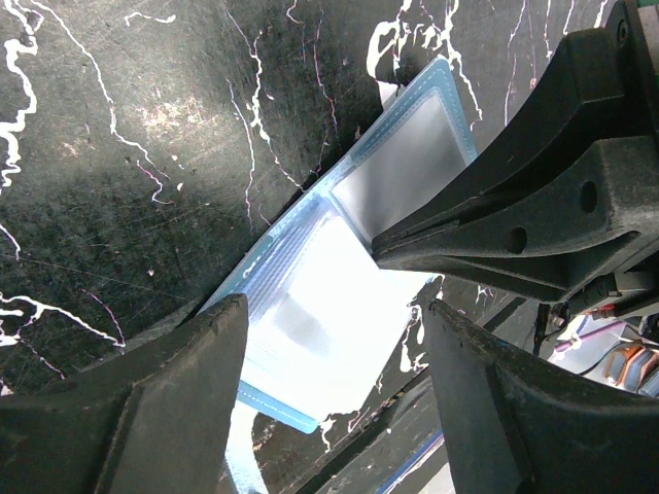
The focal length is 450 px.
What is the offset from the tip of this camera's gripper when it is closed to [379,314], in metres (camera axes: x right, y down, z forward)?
(0.022, 0.012, 0.058)

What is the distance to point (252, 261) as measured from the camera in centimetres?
16.5

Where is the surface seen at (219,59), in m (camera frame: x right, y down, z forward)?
(-0.032, -0.055, 0.132)

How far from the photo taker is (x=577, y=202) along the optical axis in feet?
0.355

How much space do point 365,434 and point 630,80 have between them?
24.6 cm

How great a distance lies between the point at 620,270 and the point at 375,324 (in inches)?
4.18

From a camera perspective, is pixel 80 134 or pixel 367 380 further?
pixel 367 380

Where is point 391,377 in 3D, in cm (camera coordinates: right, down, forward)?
(3.9, 8.1, 27.4)

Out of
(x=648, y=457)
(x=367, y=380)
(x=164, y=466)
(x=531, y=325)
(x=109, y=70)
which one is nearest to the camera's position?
(x=648, y=457)

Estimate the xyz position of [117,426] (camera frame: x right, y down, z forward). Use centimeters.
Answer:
(-3.0, 2.6, 6.4)

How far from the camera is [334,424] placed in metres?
0.252

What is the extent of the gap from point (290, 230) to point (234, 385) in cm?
6.2

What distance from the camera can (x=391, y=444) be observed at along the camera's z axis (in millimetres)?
318

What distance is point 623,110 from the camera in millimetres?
107

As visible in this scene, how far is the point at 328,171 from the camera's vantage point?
0.173 metres

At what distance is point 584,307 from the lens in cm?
16.2

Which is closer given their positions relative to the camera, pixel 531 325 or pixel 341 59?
pixel 341 59

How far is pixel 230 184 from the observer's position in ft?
0.492

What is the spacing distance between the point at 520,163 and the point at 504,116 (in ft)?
0.408

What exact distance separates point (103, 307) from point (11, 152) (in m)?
0.052

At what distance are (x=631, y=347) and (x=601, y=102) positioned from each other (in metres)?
0.774

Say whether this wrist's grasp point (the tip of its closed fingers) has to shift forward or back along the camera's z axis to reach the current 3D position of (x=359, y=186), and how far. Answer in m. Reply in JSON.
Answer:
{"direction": "forward", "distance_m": 0.031}

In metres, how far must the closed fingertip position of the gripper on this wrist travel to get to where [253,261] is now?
0.036

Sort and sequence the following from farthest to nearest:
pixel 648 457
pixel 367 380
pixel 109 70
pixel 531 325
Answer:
pixel 531 325 → pixel 367 380 → pixel 109 70 → pixel 648 457

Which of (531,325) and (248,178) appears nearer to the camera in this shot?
(248,178)

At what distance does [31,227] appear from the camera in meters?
0.118

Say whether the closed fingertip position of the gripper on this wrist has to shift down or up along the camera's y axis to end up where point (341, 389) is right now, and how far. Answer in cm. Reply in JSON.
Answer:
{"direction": "down", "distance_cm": 4.9}
